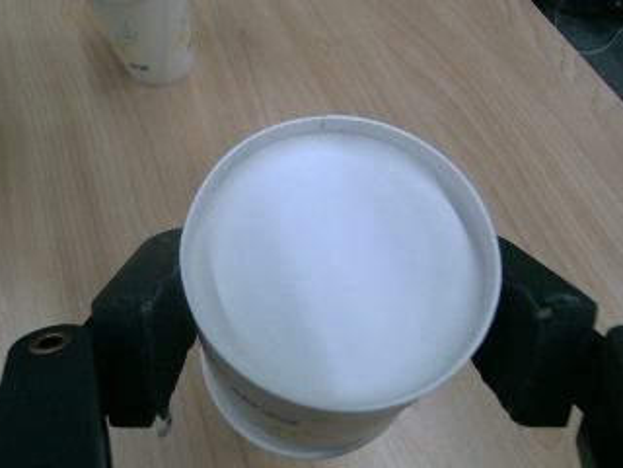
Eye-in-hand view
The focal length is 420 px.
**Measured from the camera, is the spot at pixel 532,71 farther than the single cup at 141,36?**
Yep

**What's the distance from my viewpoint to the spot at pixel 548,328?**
About 71 millimeters

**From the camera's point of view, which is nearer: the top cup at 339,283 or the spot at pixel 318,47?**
The top cup at 339,283

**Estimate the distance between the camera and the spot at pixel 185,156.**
About 292 millimeters

